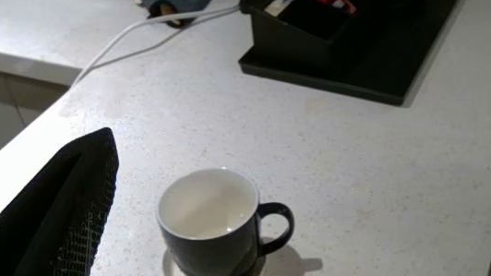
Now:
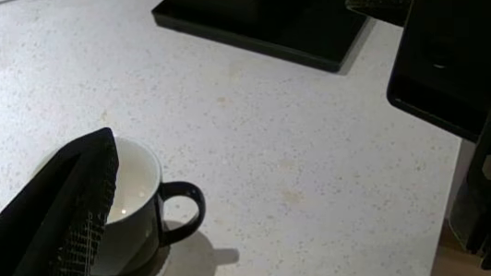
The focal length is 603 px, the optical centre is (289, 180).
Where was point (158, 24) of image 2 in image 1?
[244, 72]
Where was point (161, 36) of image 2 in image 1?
[247, 82]
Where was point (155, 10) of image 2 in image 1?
[241, 60]
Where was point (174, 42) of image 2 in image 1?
[259, 87]
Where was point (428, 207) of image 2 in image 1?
[485, 219]
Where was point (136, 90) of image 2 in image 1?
[229, 129]
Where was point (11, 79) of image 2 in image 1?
[127, 125]
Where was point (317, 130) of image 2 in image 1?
[385, 156]
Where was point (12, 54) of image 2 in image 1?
[126, 104]
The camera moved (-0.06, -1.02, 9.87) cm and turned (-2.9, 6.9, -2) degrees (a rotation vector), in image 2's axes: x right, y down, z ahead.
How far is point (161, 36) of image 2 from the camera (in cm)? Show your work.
Match in image 1: (247, 82)
Lens distortion: small
With the camera's turn undone = (247, 82) rotated by (2.9, -6.9, 2) degrees = (176, 46)
Disparity in x = 176 - 161 = 15 px
Pixels from centre = 176 - 289 = -113 px
Depth = (focal length · move right - pixels from centre · move ahead) / disparity = (603 · (-0.06) - (-113) · 9.87) / 15 = (-36.18 - (-1115.31)) / 15 = 1079.13 / 15 = 71.9 cm
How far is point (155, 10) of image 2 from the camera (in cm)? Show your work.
Match in image 1: (241, 60)
Lens distortion: small
With the camera's turn undone = (241, 60) rotated by (2.9, -6.9, 2) degrees = (171, 23)
Disparity in x = 171 - 155 = 16 px
Pixels from centre = 171 - 289 = -118 px
Depth = (focal length · move right - pixels from centre · move ahead) / disparity = (603 · (-0.06) - (-118) · 9.87) / 16 = (-36.18 - (-1164.66)) / 16 = 1128.48 / 16 = 70.5 cm
